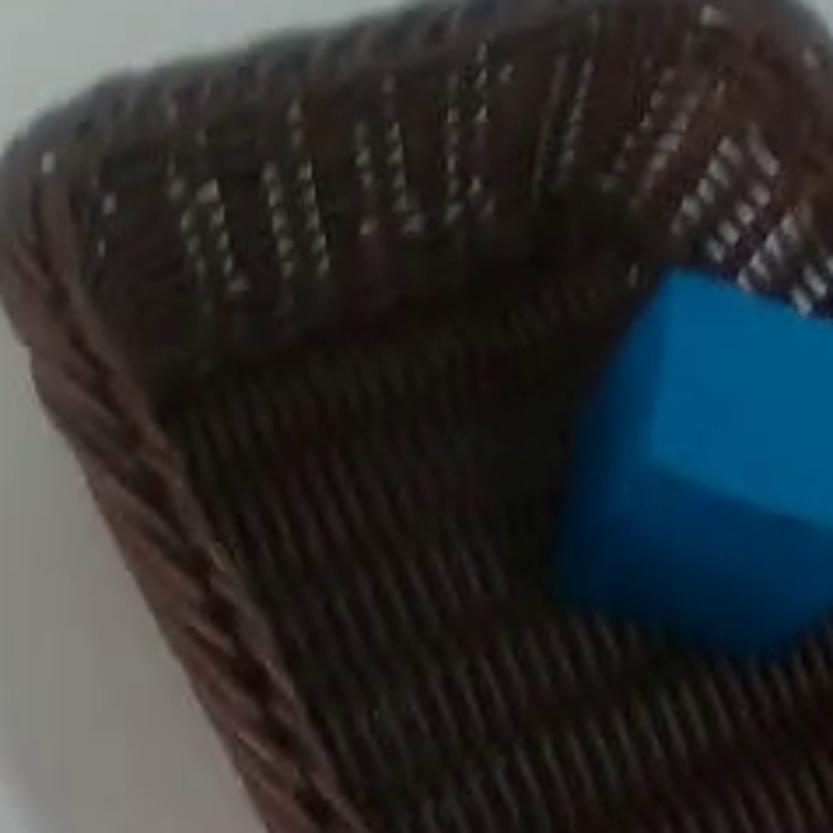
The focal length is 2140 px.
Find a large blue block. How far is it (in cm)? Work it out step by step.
Pixel: (740, 432)
Edges: (692, 635), (788, 310)
Span in the image = sqrt((788 - 692)^2 + (635 - 310)^2) = 339 px
Actual span: about 6.7 cm
Distance from the camera = focal length * actual span / span in the image = 2140 * 6.7 / 339 = 42.3 cm
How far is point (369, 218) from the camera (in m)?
0.454
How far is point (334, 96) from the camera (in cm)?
42.7
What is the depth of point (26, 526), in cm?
44.1
